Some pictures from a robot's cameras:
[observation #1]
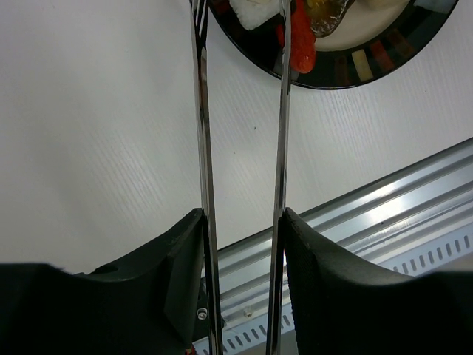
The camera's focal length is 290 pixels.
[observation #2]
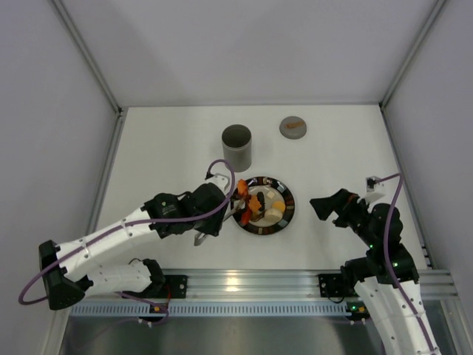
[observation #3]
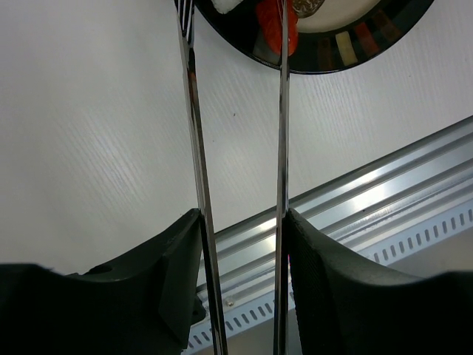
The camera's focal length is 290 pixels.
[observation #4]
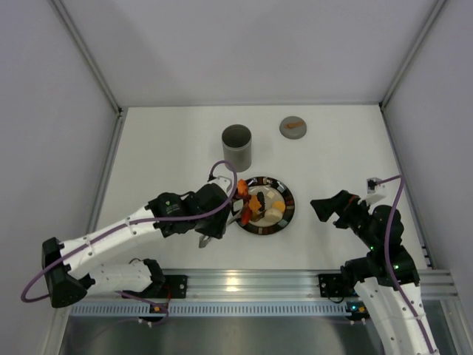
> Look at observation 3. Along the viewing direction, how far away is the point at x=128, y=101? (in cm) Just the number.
25.3
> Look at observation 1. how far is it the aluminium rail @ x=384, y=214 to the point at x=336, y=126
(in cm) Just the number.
11.6
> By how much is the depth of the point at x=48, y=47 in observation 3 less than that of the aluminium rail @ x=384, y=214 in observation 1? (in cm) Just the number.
8.7
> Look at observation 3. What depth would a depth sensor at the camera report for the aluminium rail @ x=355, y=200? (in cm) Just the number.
31.5
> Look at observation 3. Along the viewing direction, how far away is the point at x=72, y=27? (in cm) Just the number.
22.8
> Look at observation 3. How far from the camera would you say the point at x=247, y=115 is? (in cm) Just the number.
27.0
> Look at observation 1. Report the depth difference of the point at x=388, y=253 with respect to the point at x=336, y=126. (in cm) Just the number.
4.4
